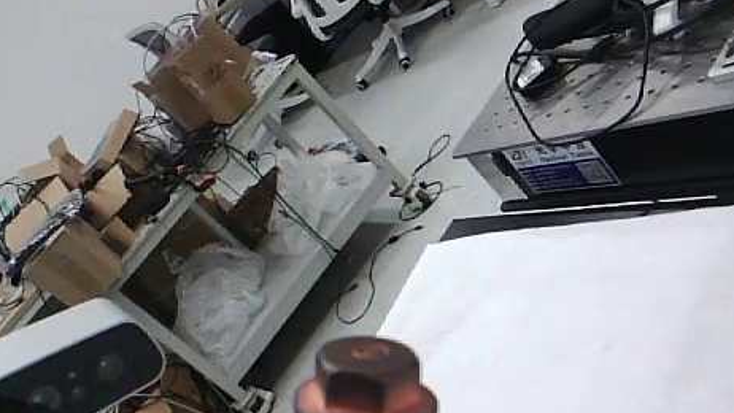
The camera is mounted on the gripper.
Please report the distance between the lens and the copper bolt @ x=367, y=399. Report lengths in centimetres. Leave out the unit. 10
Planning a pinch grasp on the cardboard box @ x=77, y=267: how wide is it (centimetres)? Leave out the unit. 19
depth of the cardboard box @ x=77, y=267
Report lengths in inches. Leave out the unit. 78
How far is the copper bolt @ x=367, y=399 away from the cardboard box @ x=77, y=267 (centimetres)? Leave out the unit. 200
